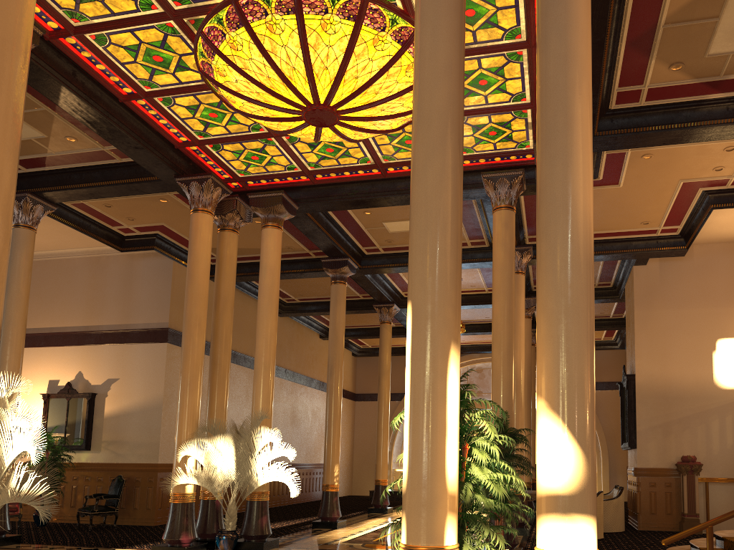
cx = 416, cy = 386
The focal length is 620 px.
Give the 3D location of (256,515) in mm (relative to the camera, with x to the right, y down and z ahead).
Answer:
(-2510, 2065, 9943)

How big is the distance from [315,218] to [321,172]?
64.2 inches

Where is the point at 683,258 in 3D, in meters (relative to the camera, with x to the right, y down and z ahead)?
(5.96, -2.85, 13.97)

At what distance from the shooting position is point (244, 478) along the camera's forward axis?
955cm

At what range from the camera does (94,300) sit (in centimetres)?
1442

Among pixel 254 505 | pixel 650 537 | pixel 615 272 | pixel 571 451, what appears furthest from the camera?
pixel 615 272

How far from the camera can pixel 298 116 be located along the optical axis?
765 centimetres

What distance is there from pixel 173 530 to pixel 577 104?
806 centimetres

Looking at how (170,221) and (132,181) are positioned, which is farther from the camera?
(170,221)

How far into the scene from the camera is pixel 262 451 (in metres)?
9.80

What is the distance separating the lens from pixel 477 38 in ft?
23.1

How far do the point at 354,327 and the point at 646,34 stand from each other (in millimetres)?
16220

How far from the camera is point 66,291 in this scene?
14.6 m

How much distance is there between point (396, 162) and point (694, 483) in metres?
8.89

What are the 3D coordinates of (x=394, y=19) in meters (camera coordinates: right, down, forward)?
(-0.28, -3.87, 6.58)

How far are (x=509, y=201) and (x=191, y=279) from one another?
16.7 feet

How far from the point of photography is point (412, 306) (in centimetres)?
395

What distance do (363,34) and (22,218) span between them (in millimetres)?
7430

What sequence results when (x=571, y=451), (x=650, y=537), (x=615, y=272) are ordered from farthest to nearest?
(x=615, y=272) > (x=650, y=537) > (x=571, y=451)

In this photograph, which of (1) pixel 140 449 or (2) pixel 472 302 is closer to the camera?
(1) pixel 140 449

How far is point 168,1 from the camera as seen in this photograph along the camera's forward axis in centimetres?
652

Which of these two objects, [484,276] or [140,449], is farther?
[484,276]

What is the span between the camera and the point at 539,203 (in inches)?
154
